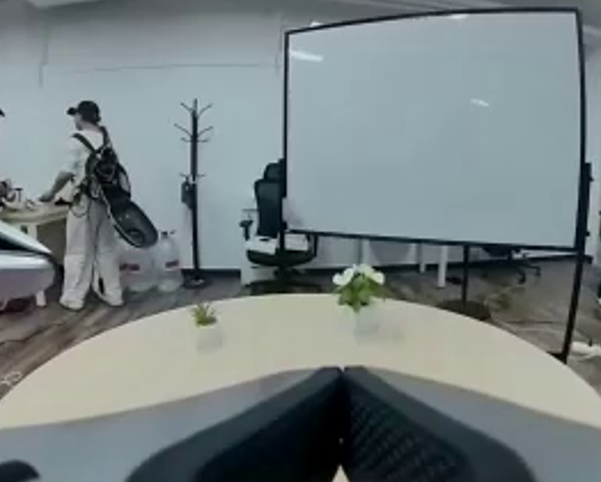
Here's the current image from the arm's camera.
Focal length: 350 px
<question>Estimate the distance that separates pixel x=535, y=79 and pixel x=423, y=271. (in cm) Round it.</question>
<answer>Somewhere around 276 cm.</answer>
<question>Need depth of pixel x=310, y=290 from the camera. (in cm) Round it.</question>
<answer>Roughly 299 cm from the viewpoint.</answer>
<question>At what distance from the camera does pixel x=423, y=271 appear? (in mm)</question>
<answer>3521 mm from the camera.</answer>
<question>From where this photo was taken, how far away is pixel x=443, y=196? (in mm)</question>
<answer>Estimated at 1207 mm.</answer>
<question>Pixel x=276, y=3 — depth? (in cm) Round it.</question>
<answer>Maybe 300 cm.</answer>
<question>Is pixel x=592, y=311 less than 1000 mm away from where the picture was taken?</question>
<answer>no</answer>
